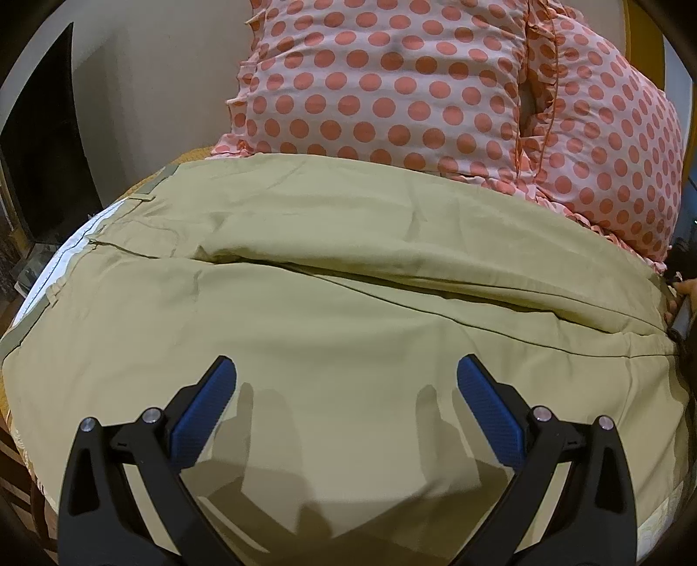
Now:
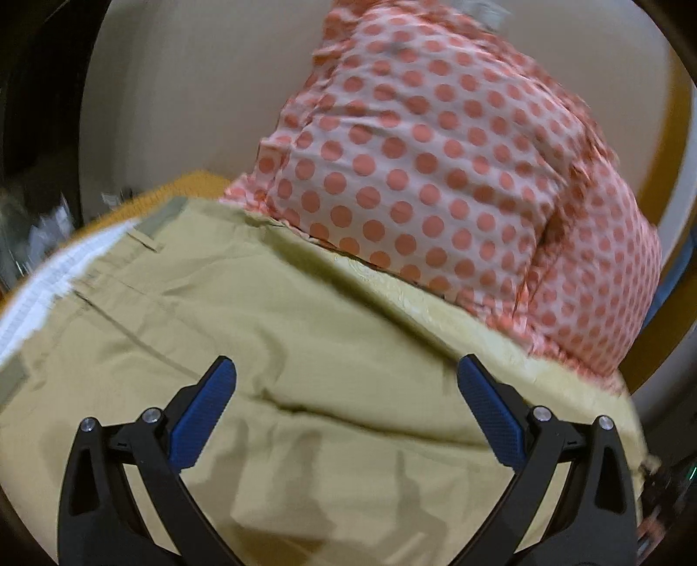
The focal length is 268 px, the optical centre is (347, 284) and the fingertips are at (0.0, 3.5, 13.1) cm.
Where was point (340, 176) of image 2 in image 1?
[287, 97]
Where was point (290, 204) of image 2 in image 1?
[259, 137]
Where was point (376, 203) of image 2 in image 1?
[324, 106]
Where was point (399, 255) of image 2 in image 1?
[362, 143]
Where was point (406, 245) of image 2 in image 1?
[365, 132]
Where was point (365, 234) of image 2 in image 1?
[325, 136]
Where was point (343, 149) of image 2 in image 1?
[283, 77]
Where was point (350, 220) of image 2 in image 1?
[307, 128]
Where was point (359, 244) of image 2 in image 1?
[323, 146]
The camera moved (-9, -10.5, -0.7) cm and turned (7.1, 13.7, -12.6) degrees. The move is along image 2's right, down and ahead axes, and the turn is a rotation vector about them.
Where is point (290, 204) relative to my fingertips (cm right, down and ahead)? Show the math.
Same point in image 1: (259, 137)
Lens distortion: too large to triangulate
Depth: about 34.0 cm
Right of the camera: about -7.6 cm
Down from the camera: about -10.7 cm
Offset = (right, down, depth) - fingertips = (-7.6, -10.7, 34.0) - (0.0, 3.5, 13.1) = (-7.6, -14.2, 20.9) cm
If I closed now, would that point be between the fingertips? no
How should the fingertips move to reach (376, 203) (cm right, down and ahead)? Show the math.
Same point in image 1: (324, 106)
Lens distortion: large, but it mostly cancels out here
Without the rotation = (324, 106) rotated by (-7.1, -13.7, 12.6) degrees = (297, 138)
Parallax in x = 297 - 376 = -79 px
Pixels from centre = 297 - 347 = -50 px
Depth = (focal length * move right - pixels from centre * move ahead) / parallax = (268 * (-9) - (-50) * (-0.7)) / (-79) = (-2412 - 35) / (-79) = -2447 / (-79) = 31.0 cm
Right of the camera: about 3.5 cm
Down from the camera: about -9.7 cm
Offset = (right, down, depth) - fingertips = (3.5, -9.7, 31.0) - (0.0, 3.5, 13.1) = (3.5, -13.2, 17.9) cm
If I closed now, would that point be between the fingertips? no
